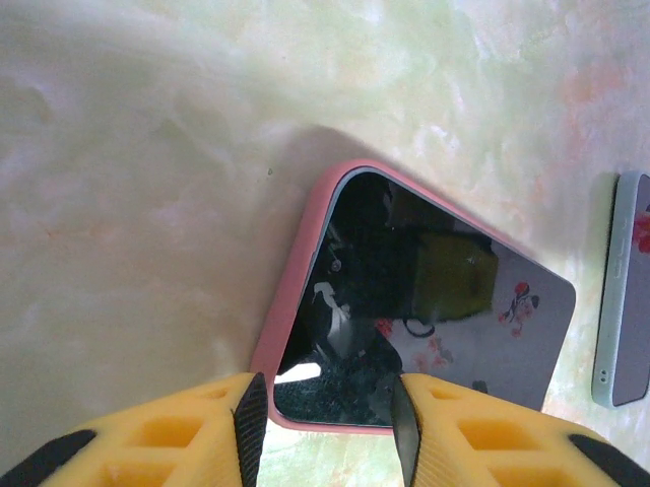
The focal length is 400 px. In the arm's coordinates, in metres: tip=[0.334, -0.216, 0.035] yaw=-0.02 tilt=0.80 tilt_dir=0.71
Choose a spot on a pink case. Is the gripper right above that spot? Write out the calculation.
Pink case: at (267, 355)
Going straight down, the gripper lands at: (305, 357)
Gap right in the image ≈ -0.009 m
Gap up in the image ≈ 0.002 m
Image right, in the arm's axes = (cos(yaw), sin(yaw)) = (cos(-0.02), sin(-0.02)) = (1.000, -0.020)
Image up, in the arm's axes = (-sin(yaw), cos(yaw)) = (0.020, 1.000)
Move = gap right × image right + gap up × image up = -0.009 × (1.000, -0.020) + 0.002 × (0.020, 1.000) = (-0.009, 0.002) m
Goal = tip + move = (0.334, -0.216) + (-0.009, 0.002) = (0.325, -0.214) m
Distance to move = √((-0.009)² + 0.002²) = 0.009 m
Lined up (within 0.02 m)? 0.009 < 0.02, so yes
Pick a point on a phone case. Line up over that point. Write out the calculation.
Phone case: at (620, 249)
Going straight down, the gripper lands at: (305, 357)
Gap right in the image ≈ 0.232 m
Gap up in the image ≈ 0.027 m
Image right, in the arm's axes = (cos(yaw), sin(yaw)) = (cos(-0.02), sin(-0.02)) = (1.000, -0.020)
Image up, in the arm's axes = (-sin(yaw), cos(yaw)) = (0.020, 1.000)
Move = gap right × image right + gap up × image up = 0.232 × (1.000, -0.020) + 0.027 × (0.020, 1.000) = (0.233, 0.022) m
Goal = tip + move = (0.334, -0.216) + (0.233, 0.022) = (0.567, -0.194) m
Distance to move = √(0.233² + 0.022²) = 0.234 m
Lined up before moving (within 0.02 m)? 0.234 ≥ 0.02, so no
